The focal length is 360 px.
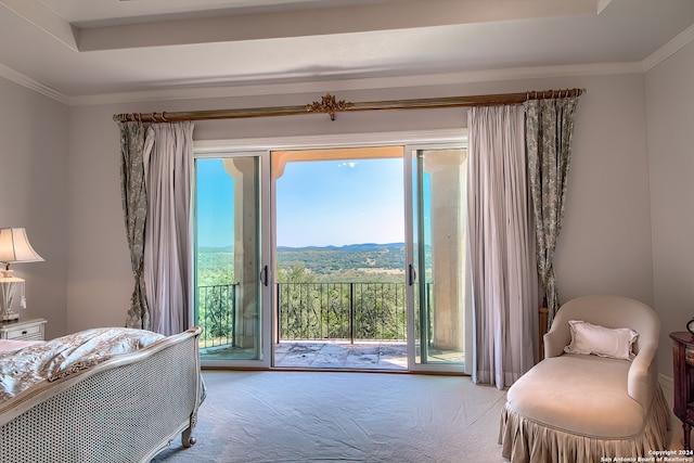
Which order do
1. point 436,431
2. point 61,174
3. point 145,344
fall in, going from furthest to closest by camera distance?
point 61,174 → point 436,431 → point 145,344

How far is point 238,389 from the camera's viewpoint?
3.23m

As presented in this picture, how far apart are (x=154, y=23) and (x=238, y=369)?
10.6 ft

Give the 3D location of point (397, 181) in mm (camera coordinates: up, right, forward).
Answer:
(752, 760, 5410)

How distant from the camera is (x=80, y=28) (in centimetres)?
290

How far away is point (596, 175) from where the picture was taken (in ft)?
10.6

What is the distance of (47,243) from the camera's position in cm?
361

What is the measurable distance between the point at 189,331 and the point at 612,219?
3.61m

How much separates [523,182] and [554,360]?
1.53 metres

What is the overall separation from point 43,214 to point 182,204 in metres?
1.35

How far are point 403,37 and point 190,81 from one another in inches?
84.3

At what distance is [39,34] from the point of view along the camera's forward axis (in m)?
2.69

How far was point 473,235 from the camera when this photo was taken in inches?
132

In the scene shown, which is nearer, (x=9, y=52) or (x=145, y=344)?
(x=145, y=344)

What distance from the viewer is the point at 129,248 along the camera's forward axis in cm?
371

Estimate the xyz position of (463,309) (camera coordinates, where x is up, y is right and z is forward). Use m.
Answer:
(-0.77, 1.15, 3.56)

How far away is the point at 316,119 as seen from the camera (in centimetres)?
361

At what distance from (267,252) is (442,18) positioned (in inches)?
103

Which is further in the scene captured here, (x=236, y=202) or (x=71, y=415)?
(x=236, y=202)

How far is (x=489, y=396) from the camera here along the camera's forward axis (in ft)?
9.95

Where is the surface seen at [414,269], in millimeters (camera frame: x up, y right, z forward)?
(-380, 678, 3592)

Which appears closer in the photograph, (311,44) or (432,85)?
(311,44)

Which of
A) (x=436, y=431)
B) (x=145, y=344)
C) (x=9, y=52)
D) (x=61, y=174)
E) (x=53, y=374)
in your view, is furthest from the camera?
(x=61, y=174)
